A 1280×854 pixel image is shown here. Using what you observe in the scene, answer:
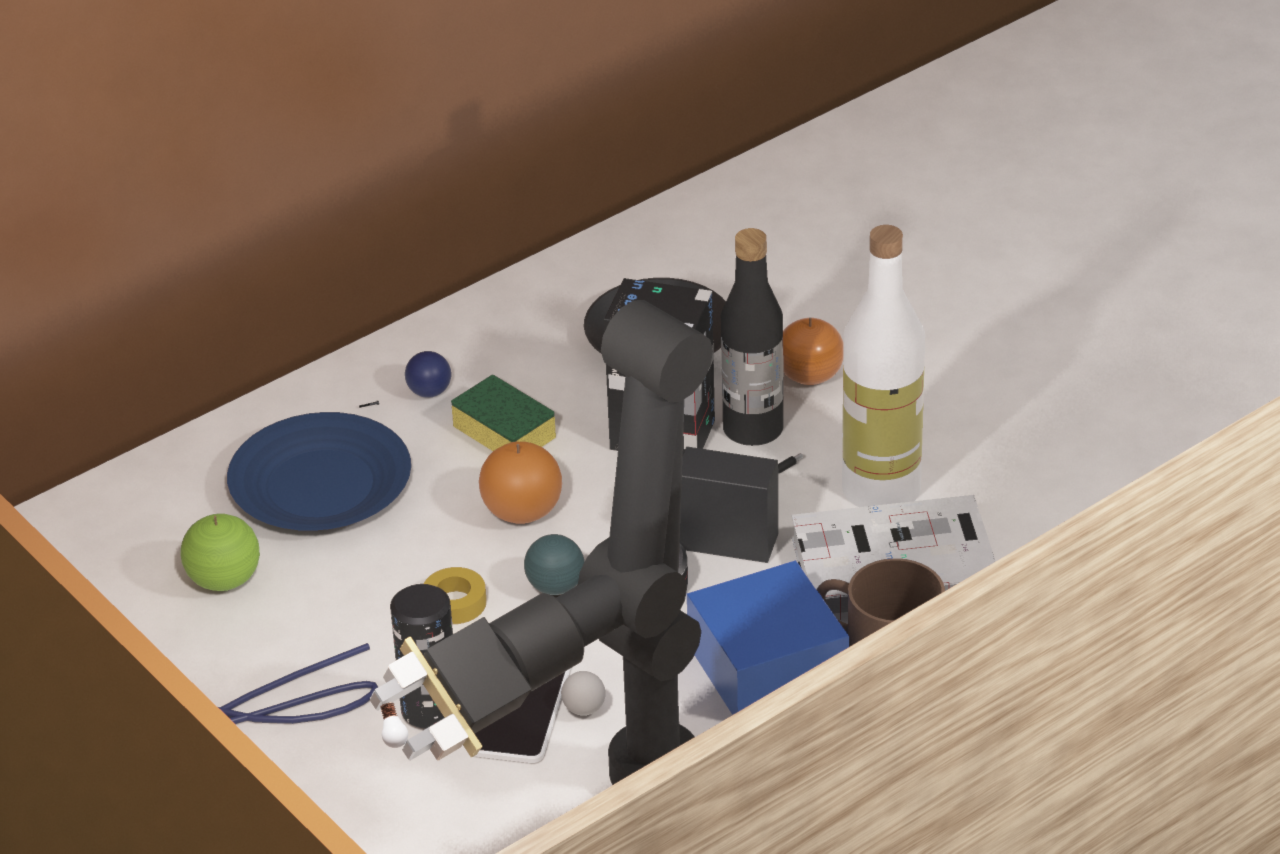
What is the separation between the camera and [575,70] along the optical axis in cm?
365.8

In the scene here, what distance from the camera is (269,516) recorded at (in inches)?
128.21

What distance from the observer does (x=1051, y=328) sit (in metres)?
3.47

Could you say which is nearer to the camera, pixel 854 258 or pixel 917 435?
pixel 917 435

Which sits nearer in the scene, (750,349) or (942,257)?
(750,349)

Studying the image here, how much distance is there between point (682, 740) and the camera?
2.98 metres

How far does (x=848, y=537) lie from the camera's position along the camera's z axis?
3186 millimetres

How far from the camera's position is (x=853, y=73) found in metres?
3.95

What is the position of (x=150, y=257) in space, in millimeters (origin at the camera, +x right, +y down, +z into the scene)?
(-490, -170, 3404)

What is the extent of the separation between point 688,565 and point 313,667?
0.37 meters

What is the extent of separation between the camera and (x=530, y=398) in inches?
132.04

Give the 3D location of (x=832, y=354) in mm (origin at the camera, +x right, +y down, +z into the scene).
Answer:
(191, -72, 3377)

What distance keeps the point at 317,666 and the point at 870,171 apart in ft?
3.10

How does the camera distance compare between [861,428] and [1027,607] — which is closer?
[1027,607]

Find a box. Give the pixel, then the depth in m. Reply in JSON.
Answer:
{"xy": [729, 504], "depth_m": 3.171}

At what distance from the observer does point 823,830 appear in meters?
2.56

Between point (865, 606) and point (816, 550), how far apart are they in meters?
0.10

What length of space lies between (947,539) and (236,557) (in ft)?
2.17
